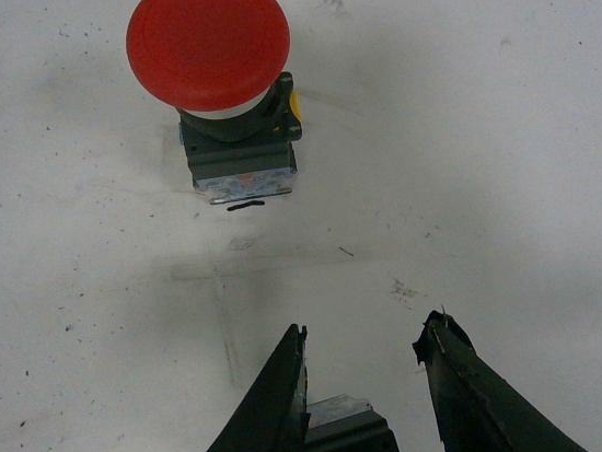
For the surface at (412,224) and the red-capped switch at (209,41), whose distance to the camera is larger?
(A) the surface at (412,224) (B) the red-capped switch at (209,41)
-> (A) the surface at (412,224)
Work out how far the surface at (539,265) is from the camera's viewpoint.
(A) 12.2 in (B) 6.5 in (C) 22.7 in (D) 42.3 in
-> (B) 6.5 in
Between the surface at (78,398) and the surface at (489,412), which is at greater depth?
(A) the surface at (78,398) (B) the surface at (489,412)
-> (A) the surface at (78,398)
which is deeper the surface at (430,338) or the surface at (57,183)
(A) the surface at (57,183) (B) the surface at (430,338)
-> (A) the surface at (57,183)
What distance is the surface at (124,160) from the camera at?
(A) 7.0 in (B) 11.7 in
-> (A) 7.0 in
